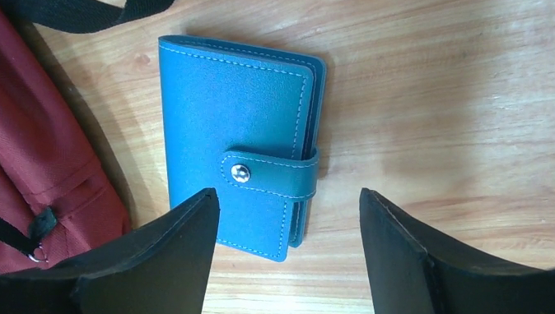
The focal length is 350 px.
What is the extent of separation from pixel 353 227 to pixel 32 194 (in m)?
0.18

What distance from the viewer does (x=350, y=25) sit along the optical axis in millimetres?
140

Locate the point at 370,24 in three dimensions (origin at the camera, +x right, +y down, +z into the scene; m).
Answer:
(0.037, -0.052, 0.136)

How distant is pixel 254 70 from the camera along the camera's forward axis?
146 mm

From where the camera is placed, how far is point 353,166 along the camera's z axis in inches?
6.51

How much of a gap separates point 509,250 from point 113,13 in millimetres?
214

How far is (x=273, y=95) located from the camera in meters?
0.15

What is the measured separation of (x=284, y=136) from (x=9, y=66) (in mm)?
156

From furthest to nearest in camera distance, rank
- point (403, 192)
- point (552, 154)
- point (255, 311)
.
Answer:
point (255, 311)
point (403, 192)
point (552, 154)

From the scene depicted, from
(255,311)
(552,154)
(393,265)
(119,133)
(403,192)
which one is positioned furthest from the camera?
(255,311)

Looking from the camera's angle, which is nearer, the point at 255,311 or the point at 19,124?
the point at 19,124

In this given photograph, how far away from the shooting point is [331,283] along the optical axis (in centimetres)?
20.3

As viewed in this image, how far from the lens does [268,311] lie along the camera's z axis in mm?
235

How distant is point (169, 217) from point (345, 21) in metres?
0.10

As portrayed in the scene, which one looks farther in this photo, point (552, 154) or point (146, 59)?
point (146, 59)

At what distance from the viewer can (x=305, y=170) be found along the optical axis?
6.09 inches

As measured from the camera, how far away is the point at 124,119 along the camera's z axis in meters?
0.21

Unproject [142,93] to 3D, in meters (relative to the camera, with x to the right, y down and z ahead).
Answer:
(-0.074, -0.035, 0.197)

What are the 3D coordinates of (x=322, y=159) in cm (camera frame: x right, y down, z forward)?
(2.2, 0.1, 17.0)

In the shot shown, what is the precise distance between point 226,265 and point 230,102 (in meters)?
0.12

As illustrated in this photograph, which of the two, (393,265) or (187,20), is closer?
(393,265)

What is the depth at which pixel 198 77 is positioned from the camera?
155 mm
